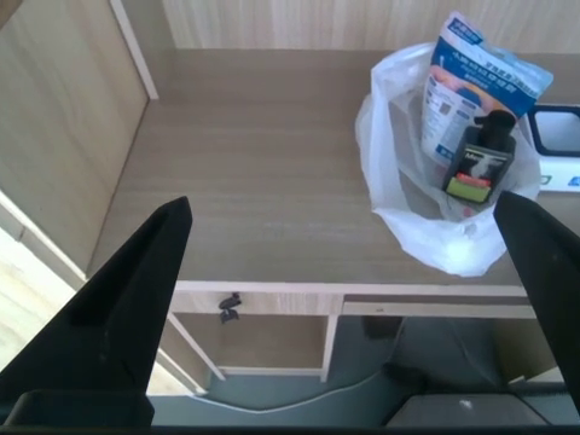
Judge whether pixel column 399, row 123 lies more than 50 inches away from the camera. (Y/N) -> N
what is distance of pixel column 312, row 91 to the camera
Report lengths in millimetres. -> about 661 millimetres
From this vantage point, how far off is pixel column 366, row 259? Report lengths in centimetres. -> about 47.7 centimetres
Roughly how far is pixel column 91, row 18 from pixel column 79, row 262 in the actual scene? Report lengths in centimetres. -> about 28.9 centimetres
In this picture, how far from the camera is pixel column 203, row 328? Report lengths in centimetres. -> about 86.0 centimetres
